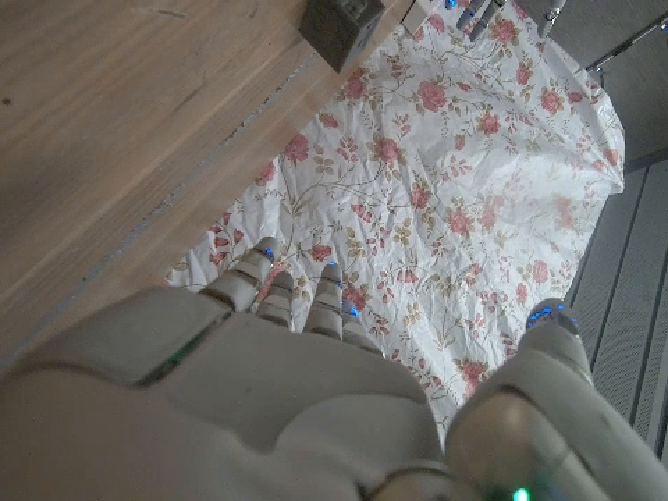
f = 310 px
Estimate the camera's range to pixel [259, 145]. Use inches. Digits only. 19.5
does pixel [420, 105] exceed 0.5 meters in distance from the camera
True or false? true
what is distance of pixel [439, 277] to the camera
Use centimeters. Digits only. 73.0
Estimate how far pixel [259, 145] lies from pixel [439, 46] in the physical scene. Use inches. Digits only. 26.7
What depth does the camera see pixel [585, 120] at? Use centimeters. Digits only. 93.5
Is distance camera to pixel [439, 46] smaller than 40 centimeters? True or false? false
